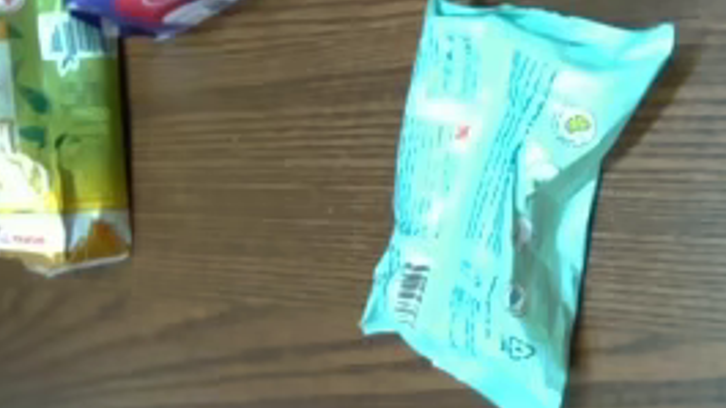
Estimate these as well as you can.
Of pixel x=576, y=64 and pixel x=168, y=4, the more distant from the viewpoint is pixel x=168, y=4.
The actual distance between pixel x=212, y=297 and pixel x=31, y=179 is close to 92 millimeters.
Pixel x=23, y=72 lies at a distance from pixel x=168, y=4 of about 89 millimeters.
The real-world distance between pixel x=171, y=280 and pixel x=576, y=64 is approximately 222 millimeters.
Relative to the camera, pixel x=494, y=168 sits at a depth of 269 millimeters.
